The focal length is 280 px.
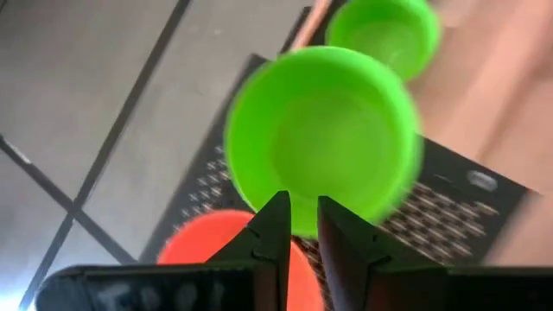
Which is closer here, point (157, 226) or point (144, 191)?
point (157, 226)

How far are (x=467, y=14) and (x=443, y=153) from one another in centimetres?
24.9

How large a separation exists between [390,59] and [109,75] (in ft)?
5.665

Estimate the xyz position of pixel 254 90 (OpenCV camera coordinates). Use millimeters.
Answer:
(-16, -45, 188)

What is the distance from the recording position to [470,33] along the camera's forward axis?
0.332 m

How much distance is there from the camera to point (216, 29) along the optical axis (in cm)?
141.5

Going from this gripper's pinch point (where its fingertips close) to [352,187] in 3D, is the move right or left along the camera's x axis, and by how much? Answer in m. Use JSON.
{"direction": "right", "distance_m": 0.043}

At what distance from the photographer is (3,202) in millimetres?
1795

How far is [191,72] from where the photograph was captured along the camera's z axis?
4.711 ft

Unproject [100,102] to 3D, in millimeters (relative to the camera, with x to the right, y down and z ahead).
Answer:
(-1038, -324, 1614)

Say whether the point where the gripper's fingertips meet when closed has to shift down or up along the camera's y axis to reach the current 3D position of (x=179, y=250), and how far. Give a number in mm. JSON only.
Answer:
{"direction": "down", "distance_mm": 45}

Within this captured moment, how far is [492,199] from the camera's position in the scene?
0.601 feet

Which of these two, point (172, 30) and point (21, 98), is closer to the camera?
point (172, 30)

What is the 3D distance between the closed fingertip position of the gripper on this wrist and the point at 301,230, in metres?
0.067

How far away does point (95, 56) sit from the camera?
5.441 ft

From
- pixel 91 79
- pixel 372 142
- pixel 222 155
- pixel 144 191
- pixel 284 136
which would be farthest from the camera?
pixel 91 79

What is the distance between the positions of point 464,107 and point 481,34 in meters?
0.089

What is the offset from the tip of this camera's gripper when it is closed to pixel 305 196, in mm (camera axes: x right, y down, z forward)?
(10, 10, 103)

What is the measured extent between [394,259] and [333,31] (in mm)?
327

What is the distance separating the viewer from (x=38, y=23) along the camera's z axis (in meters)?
1.832

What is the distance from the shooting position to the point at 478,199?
7.31 inches

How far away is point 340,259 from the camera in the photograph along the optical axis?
3.08 inches

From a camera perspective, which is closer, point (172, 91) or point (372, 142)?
point (372, 142)

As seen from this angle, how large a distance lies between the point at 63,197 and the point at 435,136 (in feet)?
6.484

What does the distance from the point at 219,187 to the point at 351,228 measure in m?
0.178

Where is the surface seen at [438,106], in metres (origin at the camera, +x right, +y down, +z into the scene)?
(0.192, -0.062, 0.335)

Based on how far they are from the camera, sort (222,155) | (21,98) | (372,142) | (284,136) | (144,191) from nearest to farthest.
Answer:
(372,142) → (284,136) → (222,155) → (144,191) → (21,98)
